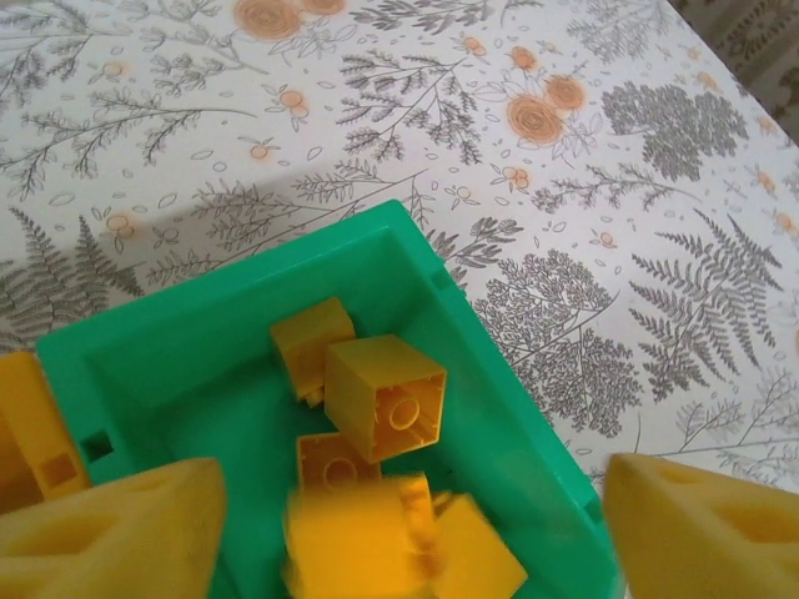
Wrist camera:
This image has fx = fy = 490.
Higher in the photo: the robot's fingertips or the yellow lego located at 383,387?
the yellow lego located at 383,387

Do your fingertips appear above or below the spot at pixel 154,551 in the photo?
above

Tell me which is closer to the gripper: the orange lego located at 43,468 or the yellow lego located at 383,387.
the yellow lego

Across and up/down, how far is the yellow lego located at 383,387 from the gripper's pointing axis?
left 0.9 cm; down 2.8 cm

